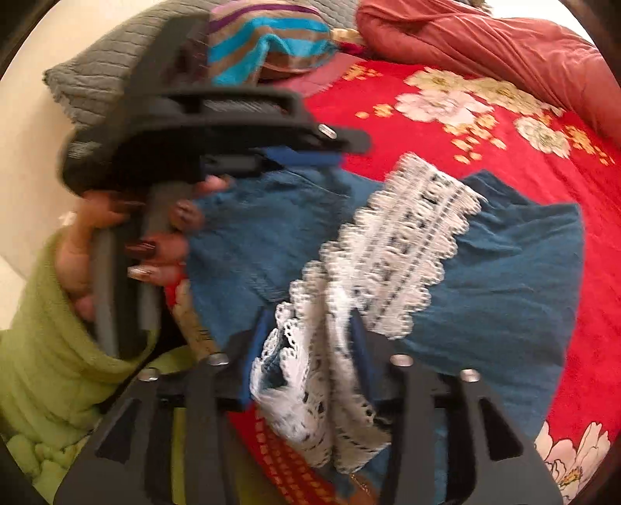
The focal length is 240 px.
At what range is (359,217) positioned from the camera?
14.9 cm

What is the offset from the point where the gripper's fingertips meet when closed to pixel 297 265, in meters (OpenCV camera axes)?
(-0.009, -0.030, 0.042)

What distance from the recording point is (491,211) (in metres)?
0.138

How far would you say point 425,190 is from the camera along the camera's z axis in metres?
0.146

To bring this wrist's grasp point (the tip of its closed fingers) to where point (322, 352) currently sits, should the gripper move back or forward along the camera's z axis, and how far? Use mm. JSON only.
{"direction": "back", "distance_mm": 19}

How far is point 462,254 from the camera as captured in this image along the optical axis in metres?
0.133

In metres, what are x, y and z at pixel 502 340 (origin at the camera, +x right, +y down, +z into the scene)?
(0.111, 0.048, 0.096)

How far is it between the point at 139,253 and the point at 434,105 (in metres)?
0.418

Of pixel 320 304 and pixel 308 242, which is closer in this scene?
pixel 320 304

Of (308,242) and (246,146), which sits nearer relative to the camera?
(246,146)

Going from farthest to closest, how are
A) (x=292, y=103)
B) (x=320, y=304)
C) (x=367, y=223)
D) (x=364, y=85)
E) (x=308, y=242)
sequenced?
(x=364, y=85)
(x=308, y=242)
(x=367, y=223)
(x=320, y=304)
(x=292, y=103)

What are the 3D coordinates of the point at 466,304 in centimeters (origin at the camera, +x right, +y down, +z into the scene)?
(9.4, 2.9, 11.7)

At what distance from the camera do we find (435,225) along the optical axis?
13.6 cm

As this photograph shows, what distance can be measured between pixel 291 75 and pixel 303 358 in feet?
2.104

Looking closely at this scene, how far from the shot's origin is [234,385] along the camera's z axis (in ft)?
0.228

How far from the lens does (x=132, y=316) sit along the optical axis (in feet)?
0.350

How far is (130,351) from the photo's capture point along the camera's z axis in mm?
106

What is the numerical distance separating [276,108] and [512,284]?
16.3 centimetres

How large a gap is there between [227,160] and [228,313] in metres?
0.105

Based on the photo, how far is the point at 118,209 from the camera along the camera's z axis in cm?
9.4

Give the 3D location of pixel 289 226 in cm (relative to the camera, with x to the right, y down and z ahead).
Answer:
(-1.5, -2.4, 19.1)

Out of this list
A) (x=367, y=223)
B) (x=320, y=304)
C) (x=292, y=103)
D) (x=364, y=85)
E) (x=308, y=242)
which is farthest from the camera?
(x=364, y=85)

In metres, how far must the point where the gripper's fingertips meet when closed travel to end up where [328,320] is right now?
0.020

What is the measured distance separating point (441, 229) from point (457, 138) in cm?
18.1

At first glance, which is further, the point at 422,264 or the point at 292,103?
the point at 422,264

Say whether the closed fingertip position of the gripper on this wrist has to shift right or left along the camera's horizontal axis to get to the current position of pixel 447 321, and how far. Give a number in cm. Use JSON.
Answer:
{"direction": "right", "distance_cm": 7.8}

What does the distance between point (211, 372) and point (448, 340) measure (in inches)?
4.65
